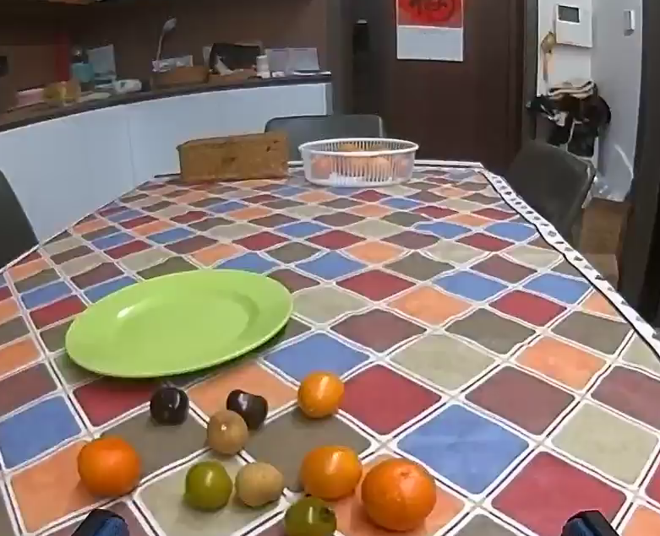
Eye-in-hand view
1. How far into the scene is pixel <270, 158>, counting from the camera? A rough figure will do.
47 in
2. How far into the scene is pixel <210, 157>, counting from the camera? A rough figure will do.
47 in
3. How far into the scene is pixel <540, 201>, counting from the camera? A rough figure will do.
34 in
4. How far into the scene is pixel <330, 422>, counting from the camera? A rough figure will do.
14 in
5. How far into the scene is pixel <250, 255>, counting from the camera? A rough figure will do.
27 in
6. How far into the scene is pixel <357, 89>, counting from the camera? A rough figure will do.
100 in
